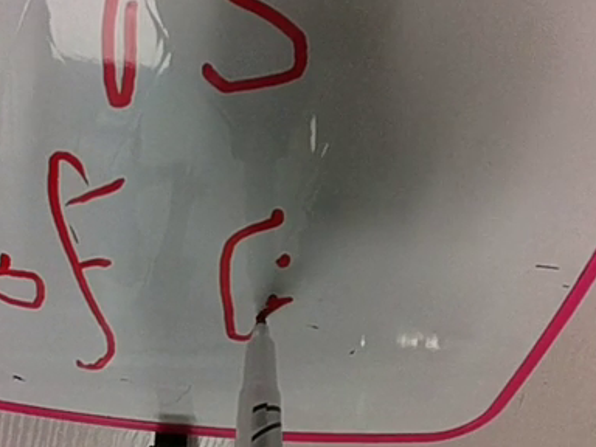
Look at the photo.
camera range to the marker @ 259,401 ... 11.5 cm.
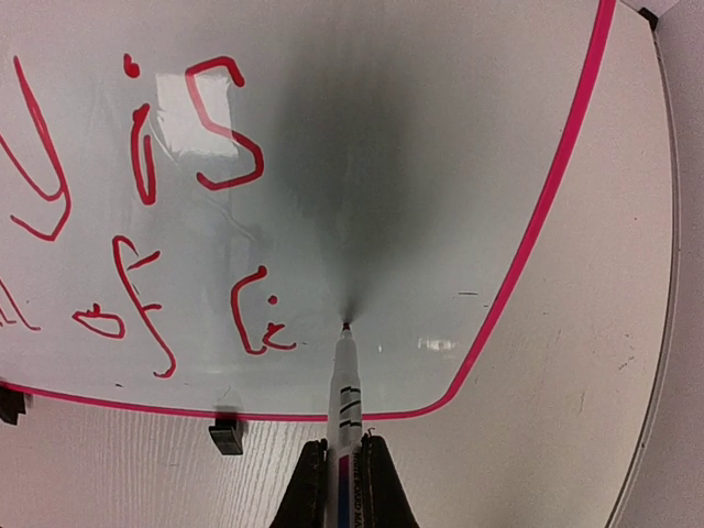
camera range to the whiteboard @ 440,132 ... 11.1 cm.
